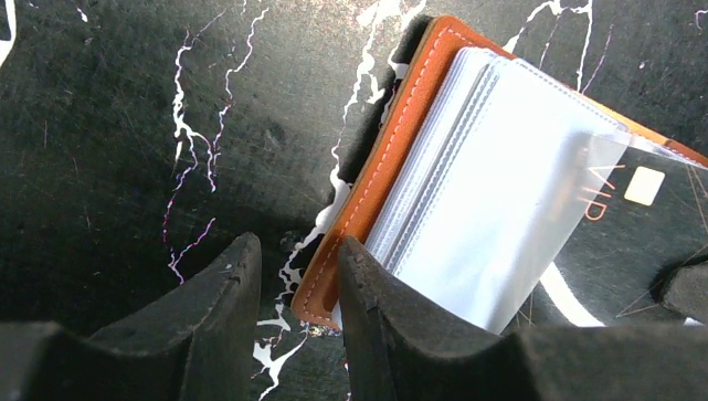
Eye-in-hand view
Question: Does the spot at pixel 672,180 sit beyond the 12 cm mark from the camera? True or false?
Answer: True.

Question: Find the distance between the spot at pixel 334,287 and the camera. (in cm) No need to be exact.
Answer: 16

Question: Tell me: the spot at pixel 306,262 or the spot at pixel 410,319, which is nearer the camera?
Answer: spot at pixel 410,319

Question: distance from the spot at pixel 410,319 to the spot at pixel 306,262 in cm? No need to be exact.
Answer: 8

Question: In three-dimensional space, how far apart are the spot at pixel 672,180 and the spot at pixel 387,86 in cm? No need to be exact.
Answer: 10

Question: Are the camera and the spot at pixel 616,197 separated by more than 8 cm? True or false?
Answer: True.

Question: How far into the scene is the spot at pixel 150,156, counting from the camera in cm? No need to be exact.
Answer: 13

